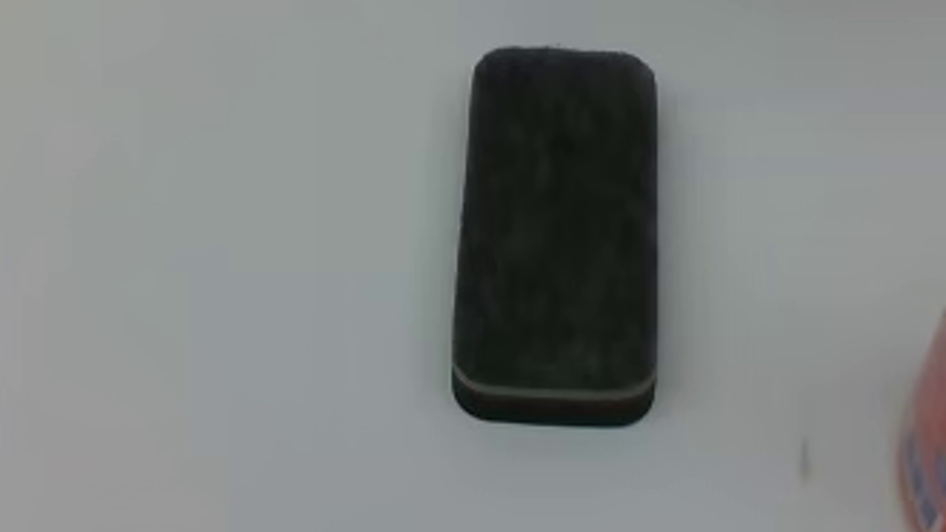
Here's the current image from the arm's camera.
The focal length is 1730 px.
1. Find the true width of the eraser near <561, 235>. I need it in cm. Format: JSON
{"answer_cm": 4.9}
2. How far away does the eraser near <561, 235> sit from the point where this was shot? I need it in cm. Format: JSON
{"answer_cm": 44.0}
